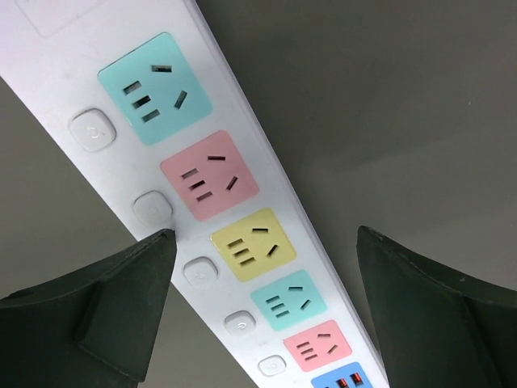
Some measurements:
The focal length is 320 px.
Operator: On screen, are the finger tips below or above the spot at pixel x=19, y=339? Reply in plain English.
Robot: The finger tips appear above the spot at pixel x=19, y=339 in the 2D image.
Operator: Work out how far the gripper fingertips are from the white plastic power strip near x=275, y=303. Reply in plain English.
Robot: Right now, the white plastic power strip near x=275, y=303 is 4.8 centimetres from the gripper tips.
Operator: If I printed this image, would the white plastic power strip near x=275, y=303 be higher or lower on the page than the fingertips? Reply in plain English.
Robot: The white plastic power strip near x=275, y=303 is lower in the image.
